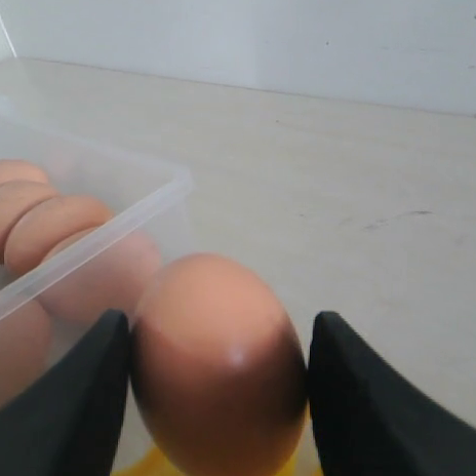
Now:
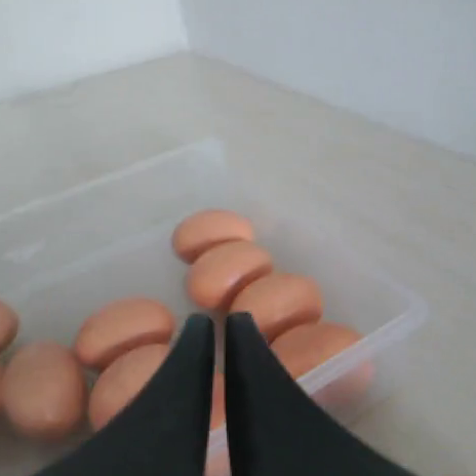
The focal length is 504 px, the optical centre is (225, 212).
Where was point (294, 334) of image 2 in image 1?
[64, 241]
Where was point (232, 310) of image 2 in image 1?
[5, 247]
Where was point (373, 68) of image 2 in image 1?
[175, 19]
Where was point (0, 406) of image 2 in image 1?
out of view
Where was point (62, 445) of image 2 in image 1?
out of view
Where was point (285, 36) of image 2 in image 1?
[94, 12]
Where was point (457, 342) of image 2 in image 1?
[257, 228]
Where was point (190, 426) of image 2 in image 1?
on the gripper
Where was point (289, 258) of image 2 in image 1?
[85, 190]
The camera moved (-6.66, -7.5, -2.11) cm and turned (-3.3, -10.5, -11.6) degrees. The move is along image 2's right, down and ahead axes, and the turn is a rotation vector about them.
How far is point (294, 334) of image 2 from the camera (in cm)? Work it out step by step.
In image 1: (64, 241)
Lens distortion: small
Without the rotation = (64, 241) rotated by (3.3, 10.5, 11.6) degrees = (161, 189)
Parallax in y = 189 - 334 = -145 px
Pixels from centre = 189 - 212 = -23 px
Depth = (focal length * move down - pixels from centre * move ahead) / parallax = (504 * (-7.5) - (-23) * (-2.11)) / (-145) = (-3780 - 48.53) / (-145) = -3828.53 / (-145) = 26.4 cm
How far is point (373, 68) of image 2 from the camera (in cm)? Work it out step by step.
In image 1: (175, 19)
Lens distortion: small
Without the rotation = (175, 19) rotated by (3.3, 10.5, 11.6) degrees = (311, -13)
Parallax in y = -13 - 68 = -81 px
Pixels from centre = -13 - 212 = -225 px
Depth = (focal length * move down - pixels from centre * move ahead) / parallax = (504 * (-7.5) - (-225) * (-2.11)) / (-81) = (-3780 - 474.75) / (-81) = -4254.75 / (-81) = 52.5 cm
